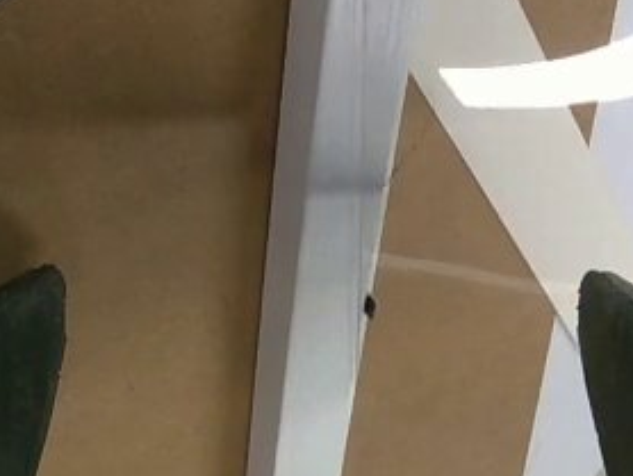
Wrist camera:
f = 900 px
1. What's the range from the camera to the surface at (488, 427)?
It's 240 mm away.
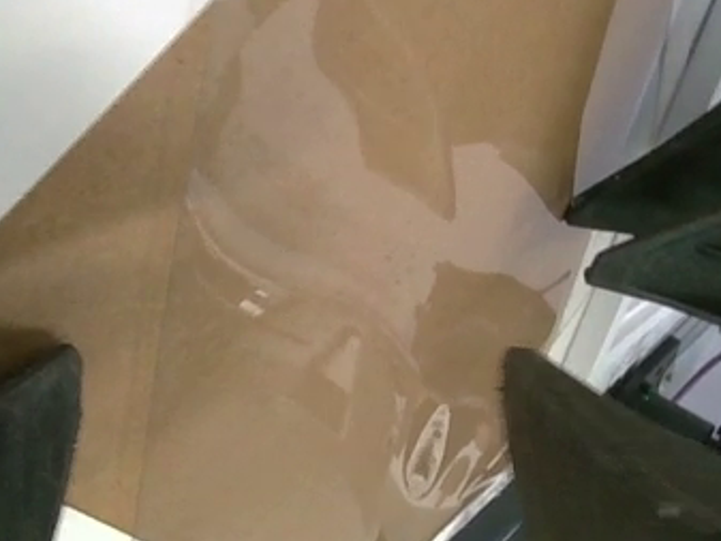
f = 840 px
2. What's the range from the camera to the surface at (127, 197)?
It's 144 mm away.
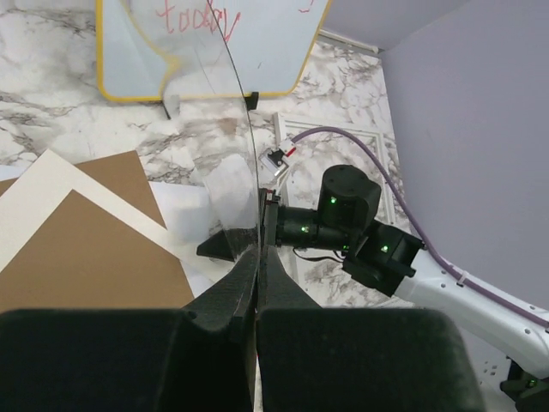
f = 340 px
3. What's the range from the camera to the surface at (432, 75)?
It's 846 mm away.
